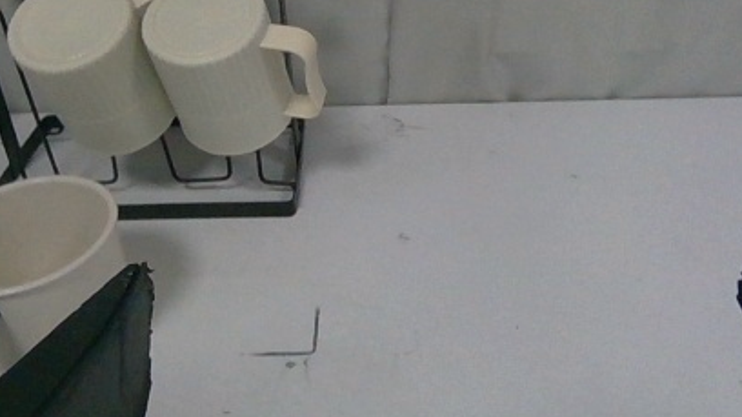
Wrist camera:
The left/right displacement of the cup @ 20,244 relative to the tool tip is 8 inches to the left.
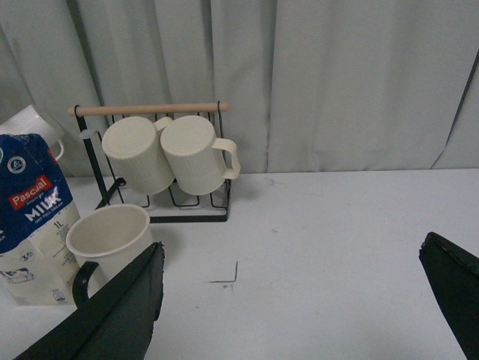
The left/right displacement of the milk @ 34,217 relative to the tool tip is 9 inches to the left.
